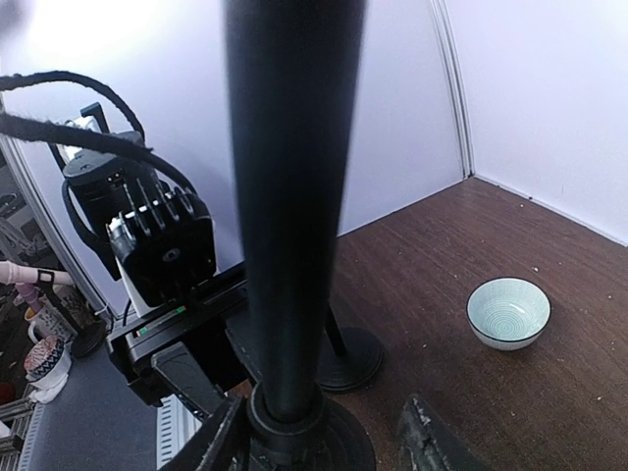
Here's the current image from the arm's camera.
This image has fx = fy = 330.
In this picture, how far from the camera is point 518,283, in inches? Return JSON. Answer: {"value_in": 15.6}
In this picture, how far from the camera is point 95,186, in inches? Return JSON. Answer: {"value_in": 6.3}
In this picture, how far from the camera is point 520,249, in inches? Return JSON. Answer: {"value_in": 20.6}
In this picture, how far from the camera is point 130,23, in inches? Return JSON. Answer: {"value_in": 19.1}
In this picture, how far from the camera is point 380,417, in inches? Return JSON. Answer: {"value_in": 14.1}
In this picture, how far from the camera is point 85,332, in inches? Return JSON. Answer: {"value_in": 26.1}
